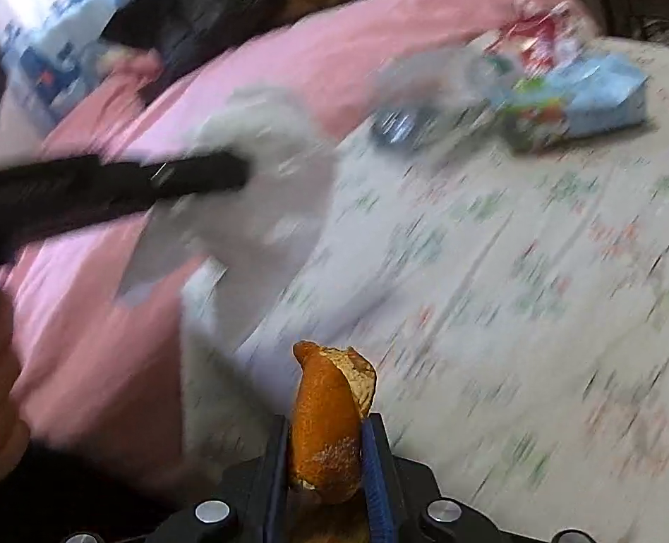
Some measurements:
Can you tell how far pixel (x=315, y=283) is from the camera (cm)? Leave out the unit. 27.0
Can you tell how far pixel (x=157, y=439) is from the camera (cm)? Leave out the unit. 34.6
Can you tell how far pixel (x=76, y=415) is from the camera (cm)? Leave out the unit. 29.5
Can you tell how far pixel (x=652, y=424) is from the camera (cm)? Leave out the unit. 13.1
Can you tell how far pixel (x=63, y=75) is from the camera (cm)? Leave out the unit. 115.0
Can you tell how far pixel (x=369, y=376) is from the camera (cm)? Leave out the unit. 13.0
